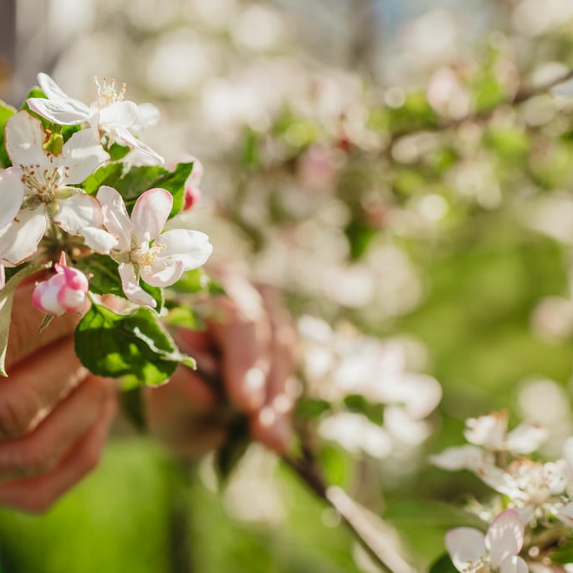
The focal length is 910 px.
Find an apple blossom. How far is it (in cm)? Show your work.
Position in the image: (43, 186)
Opposite edges: (9, 262), (83, 129)
Size in the image = sqrt((83 - 9)^2 + (262 - 129)^2) = 152 px
Real size ≈ 4.2 cm
Depth = focal length * real size / size in the image = 910 * 4.2 / 152 = 25.1 cm
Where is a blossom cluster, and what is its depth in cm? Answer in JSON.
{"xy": [63, 209], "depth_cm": 24.5}
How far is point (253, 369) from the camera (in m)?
0.40
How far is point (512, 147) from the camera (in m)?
0.47
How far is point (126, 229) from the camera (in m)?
0.26
